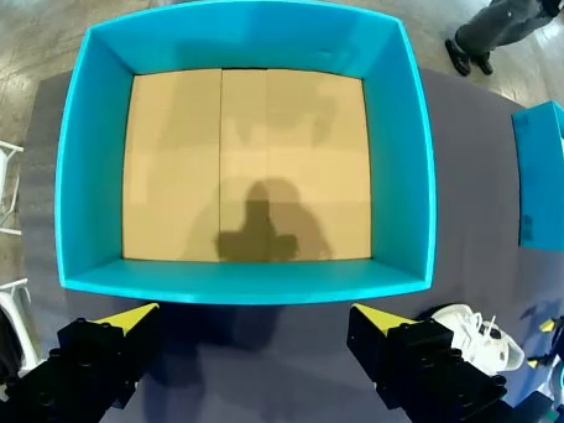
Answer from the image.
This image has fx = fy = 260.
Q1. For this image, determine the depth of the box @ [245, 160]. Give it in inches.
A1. It's about 13.3in away.

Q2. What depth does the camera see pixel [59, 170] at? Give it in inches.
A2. About 7.4in from the camera.

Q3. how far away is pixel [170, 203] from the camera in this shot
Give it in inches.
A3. That's 12.9in.

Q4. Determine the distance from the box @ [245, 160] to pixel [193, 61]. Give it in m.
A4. approx 0.164m

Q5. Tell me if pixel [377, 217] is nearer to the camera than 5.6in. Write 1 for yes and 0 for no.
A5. 0

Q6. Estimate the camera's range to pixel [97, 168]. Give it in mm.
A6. Roughly 254mm.

